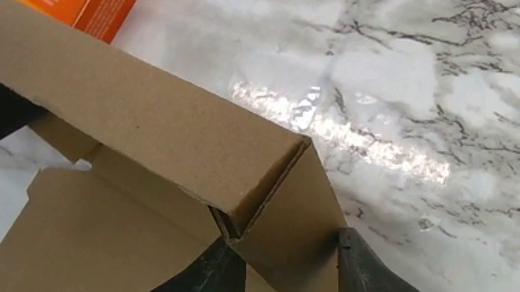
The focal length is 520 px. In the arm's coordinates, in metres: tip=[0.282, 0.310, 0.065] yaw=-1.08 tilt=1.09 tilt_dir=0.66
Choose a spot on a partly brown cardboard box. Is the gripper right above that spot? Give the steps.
Partly brown cardboard box: at (178, 157)
Going straight down, the gripper lands at: (290, 242)
Offset right in the image ≈ -0.010 m
Offset up in the image ≈ 0.015 m
Image right, in the arm's axes = (cos(yaw), sin(yaw)) = (cos(-1.08), sin(-1.08)) = (0.471, -0.882)
Image up, in the arm's axes = (-sin(yaw), cos(yaw)) = (0.882, 0.471)
Move = offset right × image right + offset up × image up = -0.010 × (0.471, -0.882) + 0.015 × (0.882, 0.471) = (0.009, 0.016) m
Target = tip + move = (0.282, 0.310) + (0.009, 0.016) = (0.291, 0.326) m
Distance to move = √(0.009² + 0.016²) = 0.018 m
Lined up (within 0.02 m)? 0.018 < 0.02, so yes
